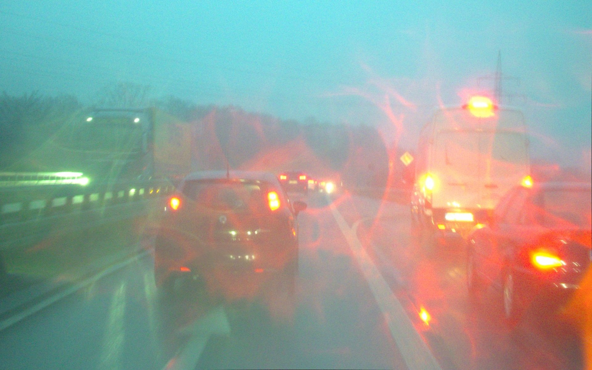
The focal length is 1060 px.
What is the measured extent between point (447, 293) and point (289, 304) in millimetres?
8431

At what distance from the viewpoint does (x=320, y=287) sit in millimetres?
10993

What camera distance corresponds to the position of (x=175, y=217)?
1108cm

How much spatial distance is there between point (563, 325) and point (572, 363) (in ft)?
1.08

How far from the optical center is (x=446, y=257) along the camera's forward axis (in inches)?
745

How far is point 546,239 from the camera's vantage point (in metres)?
8.95

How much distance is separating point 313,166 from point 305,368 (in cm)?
5298

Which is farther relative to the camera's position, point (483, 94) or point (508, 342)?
point (483, 94)

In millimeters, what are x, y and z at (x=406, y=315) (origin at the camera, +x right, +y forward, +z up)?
(1133, 10620, -1340)

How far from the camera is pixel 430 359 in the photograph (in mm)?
8434

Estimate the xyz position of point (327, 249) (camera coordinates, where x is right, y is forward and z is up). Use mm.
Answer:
(354, 11232, -721)

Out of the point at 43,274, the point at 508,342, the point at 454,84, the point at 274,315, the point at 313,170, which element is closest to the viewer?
the point at 508,342

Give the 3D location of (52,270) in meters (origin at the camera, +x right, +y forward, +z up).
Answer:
(-2.92, 12.78, -1.08)

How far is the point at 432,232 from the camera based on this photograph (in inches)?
743

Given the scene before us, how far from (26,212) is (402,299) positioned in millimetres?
5982

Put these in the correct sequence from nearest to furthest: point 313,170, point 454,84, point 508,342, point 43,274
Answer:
point 508,342
point 43,274
point 454,84
point 313,170

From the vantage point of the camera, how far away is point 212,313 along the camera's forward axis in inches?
436

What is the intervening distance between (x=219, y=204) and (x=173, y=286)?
38.4 inches

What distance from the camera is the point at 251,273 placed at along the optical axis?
36.3 ft

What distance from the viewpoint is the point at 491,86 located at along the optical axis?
18.9 m

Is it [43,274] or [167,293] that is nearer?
[167,293]

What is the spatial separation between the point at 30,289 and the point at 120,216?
151 cm

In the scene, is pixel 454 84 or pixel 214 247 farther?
pixel 454 84
